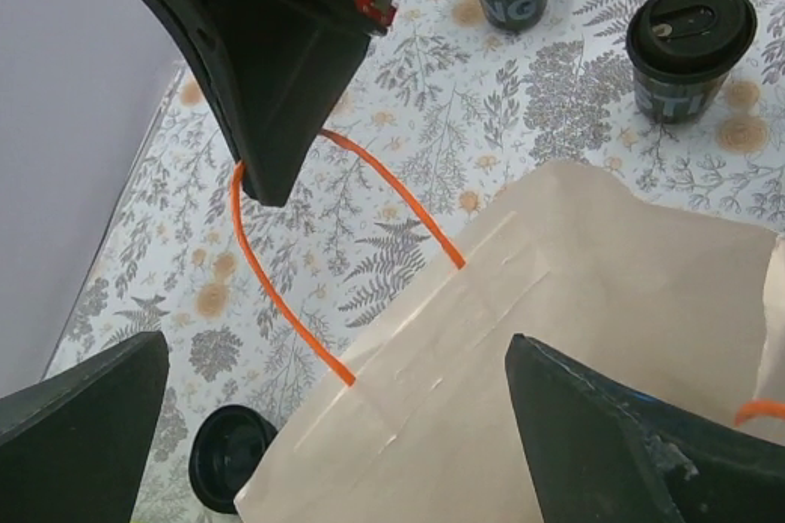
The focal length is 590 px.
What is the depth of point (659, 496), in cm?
7.9
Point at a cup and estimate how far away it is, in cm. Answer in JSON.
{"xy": [693, 30], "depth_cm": 44.9}
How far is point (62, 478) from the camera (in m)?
0.096
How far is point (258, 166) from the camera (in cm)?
24.7
